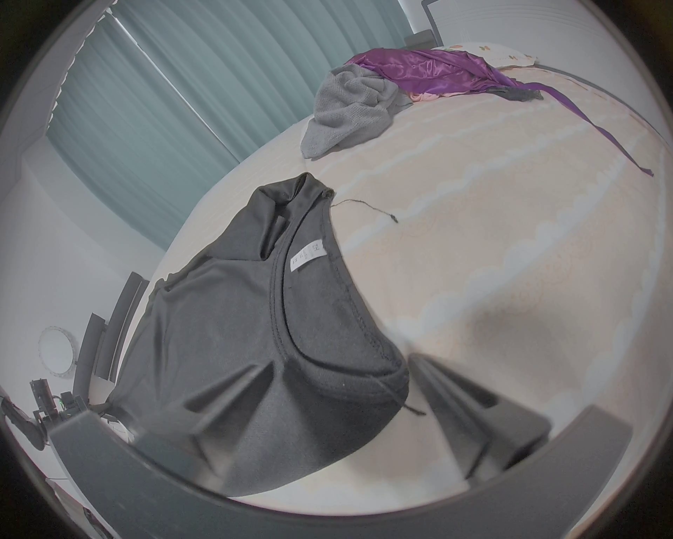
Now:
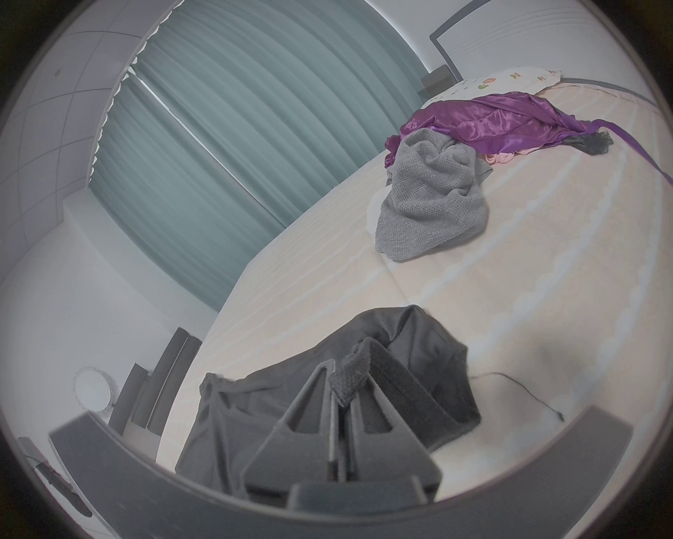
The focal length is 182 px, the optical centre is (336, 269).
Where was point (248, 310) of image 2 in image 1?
[197, 227]
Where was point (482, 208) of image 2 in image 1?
[378, 118]
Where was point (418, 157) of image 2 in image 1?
[337, 81]
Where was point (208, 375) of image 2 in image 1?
[158, 281]
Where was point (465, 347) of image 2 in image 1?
[332, 190]
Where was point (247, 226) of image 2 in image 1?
[202, 160]
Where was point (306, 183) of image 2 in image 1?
[267, 119]
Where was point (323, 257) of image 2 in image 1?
[264, 171]
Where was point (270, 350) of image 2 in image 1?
[209, 240]
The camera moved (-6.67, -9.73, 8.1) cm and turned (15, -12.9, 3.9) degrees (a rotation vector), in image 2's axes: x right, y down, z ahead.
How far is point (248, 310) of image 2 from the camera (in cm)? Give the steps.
Same point in image 1: (197, 227)
Lens distortion: too large to triangulate
Estimated depth ≈ 55.8 cm
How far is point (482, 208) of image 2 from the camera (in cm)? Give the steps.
Same point in image 1: (378, 118)
Lens distortion: too large to triangulate
Estimated depth ≈ 16.8 cm
